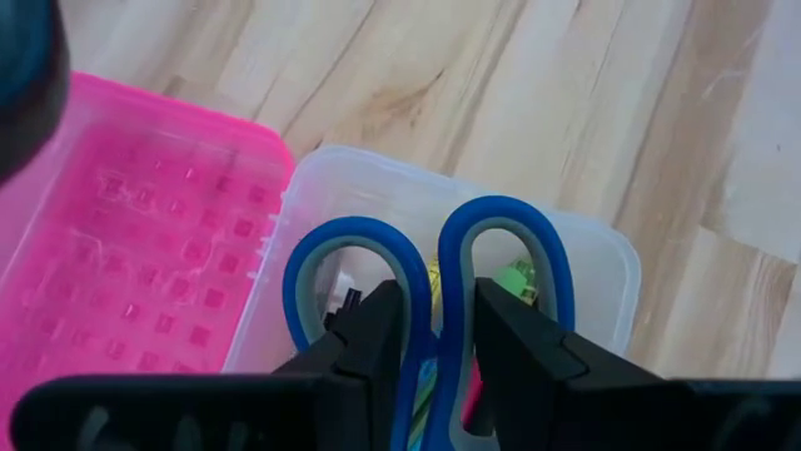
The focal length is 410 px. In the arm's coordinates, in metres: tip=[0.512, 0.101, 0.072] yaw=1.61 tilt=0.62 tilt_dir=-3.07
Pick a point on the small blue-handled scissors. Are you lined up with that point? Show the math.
Small blue-handled scissors: at (493, 212)
Where the gripper would land if it went straight down: (440, 300)
Error right in the picture ~ 0.013 m
Error up in the picture ~ 0.020 m
Picture right, in the arm's axes = (cos(yaw), sin(yaw)) = (cos(1.61), sin(1.61)) = (-0.039, 0.999)
Picture up, in the arm's axes = (-sin(yaw), cos(yaw)) = (-0.999, -0.039)
Move = error right * picture right + error up * picture up = 0.013 * (-0.039, 0.999) + 0.020 * (-0.999, -0.039) = (-0.020, 0.012) m
New position = tip + move = (0.512, 0.101) + (-0.020, 0.012) = (0.492, 0.113) m
Length of the move = sqrt((-0.020)**2 + 0.012**2) = 0.023 m
Lined up (within 0.02 m)? 0.023 >= 0.02, so no
